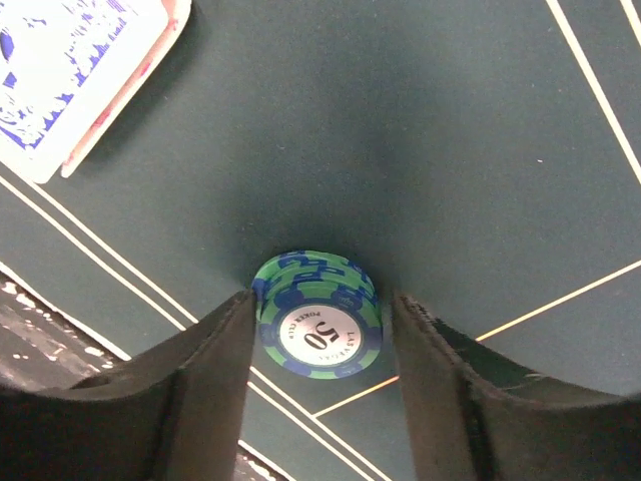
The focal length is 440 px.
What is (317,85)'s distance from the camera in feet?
0.390

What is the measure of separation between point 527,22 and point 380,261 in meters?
0.079

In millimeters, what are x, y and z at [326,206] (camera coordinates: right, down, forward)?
(2, -11, 138)

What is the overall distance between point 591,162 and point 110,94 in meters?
0.130

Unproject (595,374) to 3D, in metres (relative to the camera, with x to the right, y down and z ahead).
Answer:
(0.105, 0.051, 0.163)

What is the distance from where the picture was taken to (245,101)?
0.123m

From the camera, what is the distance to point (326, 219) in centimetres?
14.0

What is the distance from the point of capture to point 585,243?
0.135 m

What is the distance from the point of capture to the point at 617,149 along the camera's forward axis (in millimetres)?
119

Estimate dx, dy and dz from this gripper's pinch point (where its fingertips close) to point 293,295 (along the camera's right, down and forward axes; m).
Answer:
(-0.008, -0.011, -0.013)

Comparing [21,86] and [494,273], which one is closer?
[21,86]

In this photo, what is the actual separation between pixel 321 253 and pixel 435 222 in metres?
0.038

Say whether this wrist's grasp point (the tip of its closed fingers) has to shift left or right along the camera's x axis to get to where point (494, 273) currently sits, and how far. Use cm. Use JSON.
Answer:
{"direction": "right", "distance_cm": 5.8}

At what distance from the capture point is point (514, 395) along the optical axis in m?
0.066

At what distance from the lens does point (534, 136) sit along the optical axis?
120 millimetres

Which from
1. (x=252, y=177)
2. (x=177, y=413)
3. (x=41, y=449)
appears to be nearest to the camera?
(x=41, y=449)

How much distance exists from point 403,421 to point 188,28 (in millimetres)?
169

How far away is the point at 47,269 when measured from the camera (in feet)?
0.534

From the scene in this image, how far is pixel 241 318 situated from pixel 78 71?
0.076m

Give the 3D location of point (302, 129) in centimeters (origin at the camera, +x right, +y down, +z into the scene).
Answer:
(-0.5, -3.2, 12.6)

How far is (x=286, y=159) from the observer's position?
0.131m

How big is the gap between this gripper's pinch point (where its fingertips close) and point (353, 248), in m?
0.028

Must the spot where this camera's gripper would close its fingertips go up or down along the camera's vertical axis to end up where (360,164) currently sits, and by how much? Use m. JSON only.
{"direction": "up", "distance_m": 0.051}

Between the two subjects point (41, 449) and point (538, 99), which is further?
point (538, 99)

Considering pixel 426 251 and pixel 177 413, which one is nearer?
pixel 177 413

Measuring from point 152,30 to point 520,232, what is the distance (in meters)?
0.116

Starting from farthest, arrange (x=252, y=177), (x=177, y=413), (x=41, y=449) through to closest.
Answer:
(x=252, y=177), (x=177, y=413), (x=41, y=449)
